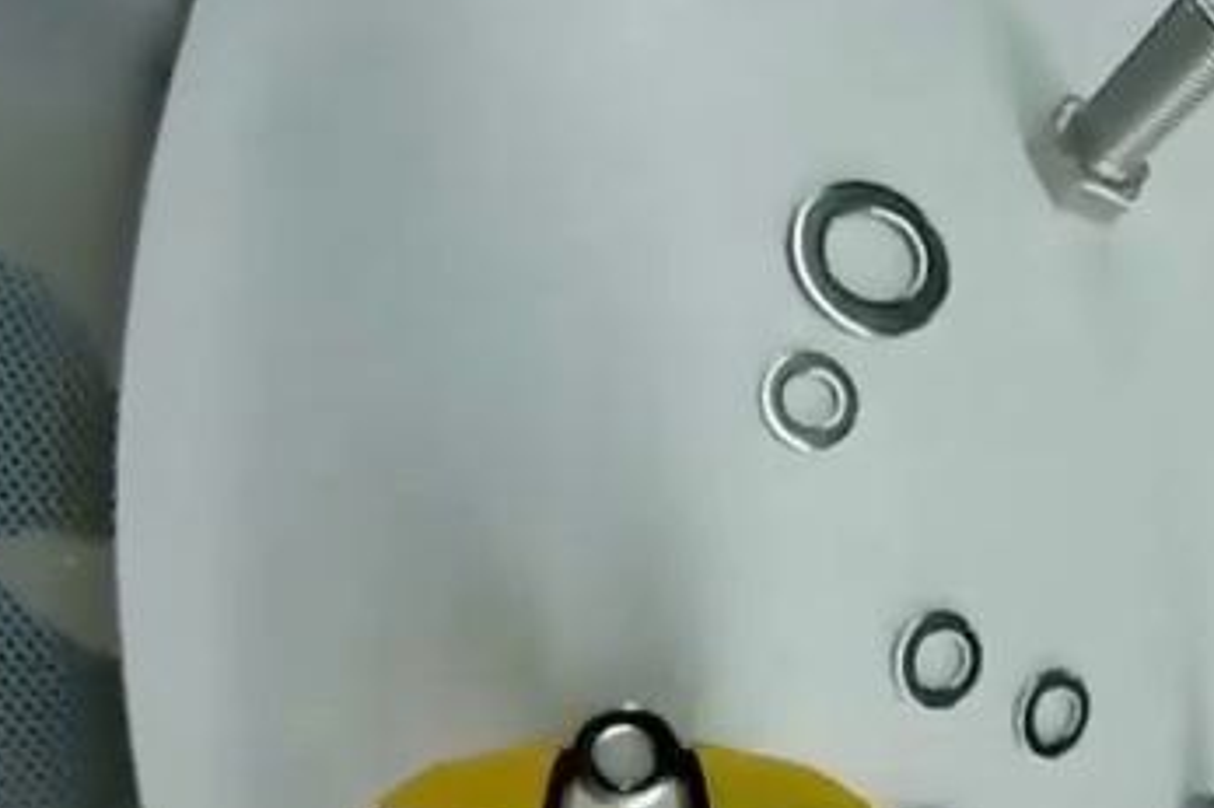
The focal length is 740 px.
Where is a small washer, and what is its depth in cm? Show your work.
Position in the image: (809, 400)
Opposite edges: (774, 366), (843, 435)
Apparent span = sqrt((843 - 774)^2 + (435 - 366)^2) = 98 px
Physical span ≈ 1.8 cm
Distance = focal length * physical span / apparent span = 740 * 1.8 / 98 = 13.6 cm
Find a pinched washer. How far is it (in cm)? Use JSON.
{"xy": [627, 753], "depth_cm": 11.8}
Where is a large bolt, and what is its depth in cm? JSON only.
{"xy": [1149, 92], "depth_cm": 10.9}
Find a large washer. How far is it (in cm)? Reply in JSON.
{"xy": [872, 253], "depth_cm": 14.1}
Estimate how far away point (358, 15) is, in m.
0.16
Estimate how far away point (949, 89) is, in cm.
15.2
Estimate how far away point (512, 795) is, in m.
0.09
